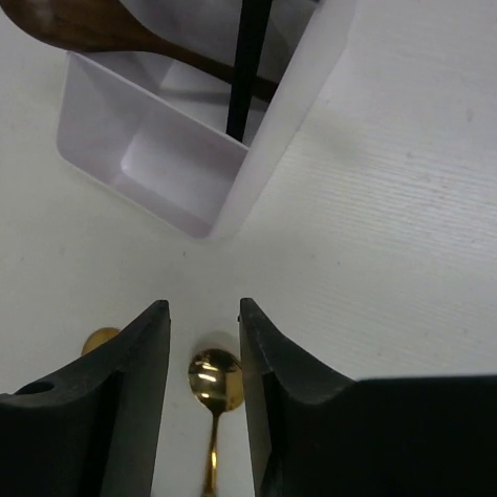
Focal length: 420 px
(1) From the camera's view, is it untrue that the gold spoon located at (215, 372) is not to the left of the brown wooden spoon located at (71, 25)?
Solution: no
(2) A guess about which side of the gold spoon located at (215, 372) the brown wooden spoon located at (71, 25) is on turned out correct. Which side was guessed, left or right?
Solution: left
